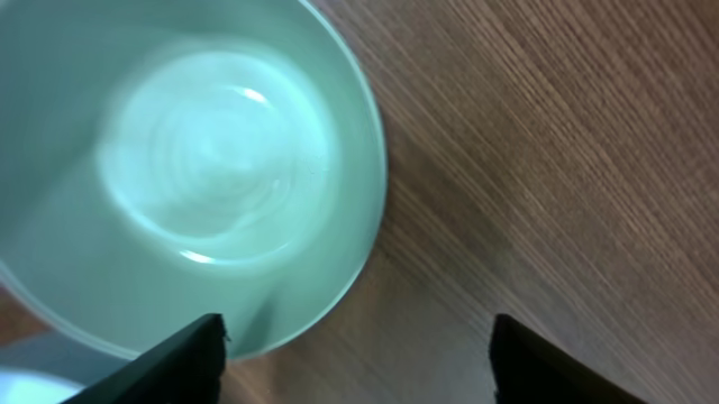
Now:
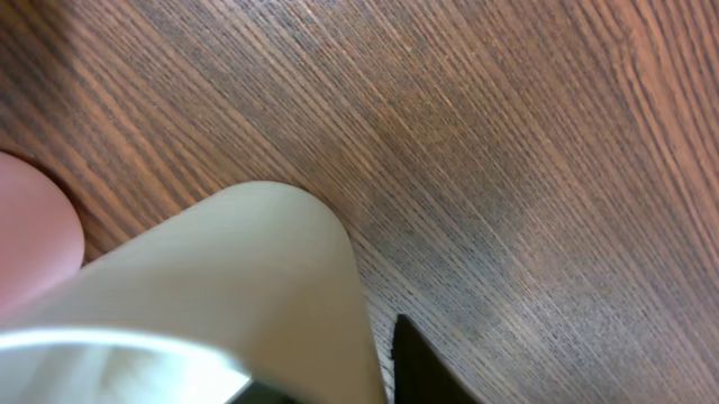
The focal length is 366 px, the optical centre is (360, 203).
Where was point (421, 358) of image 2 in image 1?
on the gripper
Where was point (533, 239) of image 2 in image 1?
out of view
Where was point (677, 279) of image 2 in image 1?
out of view
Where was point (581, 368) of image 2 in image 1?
out of view
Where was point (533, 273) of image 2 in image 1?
out of view
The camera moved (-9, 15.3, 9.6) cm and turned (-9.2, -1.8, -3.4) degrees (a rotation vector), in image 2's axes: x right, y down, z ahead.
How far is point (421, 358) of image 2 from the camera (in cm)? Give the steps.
Match in image 1: it moves with the camera, so can't triangulate
Depth by eye ≈ 6.9 cm
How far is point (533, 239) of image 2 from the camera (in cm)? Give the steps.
Match in image 1: out of view, so can't triangulate
Depth by eye ≈ 13.0 cm
